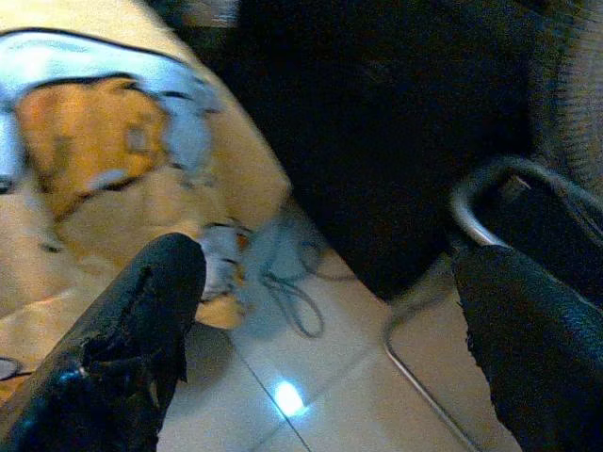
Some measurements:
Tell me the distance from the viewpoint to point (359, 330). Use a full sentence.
From the viewpoint of this photo, point (359, 330) is 82.7 cm away.
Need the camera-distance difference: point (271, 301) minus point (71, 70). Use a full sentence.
The depth of point (271, 301) minus the depth of point (71, 70) comes out to 55.8 cm.
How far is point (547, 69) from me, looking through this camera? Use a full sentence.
Relative to the camera, point (547, 69) sits at a depth of 48.8 cm.
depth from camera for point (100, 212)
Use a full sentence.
Point (100, 212) appears at a camera distance of 33.1 cm.
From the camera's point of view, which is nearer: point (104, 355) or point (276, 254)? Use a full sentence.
Between point (276, 254) and point (104, 355), the nearer to the camera turns out to be point (104, 355).
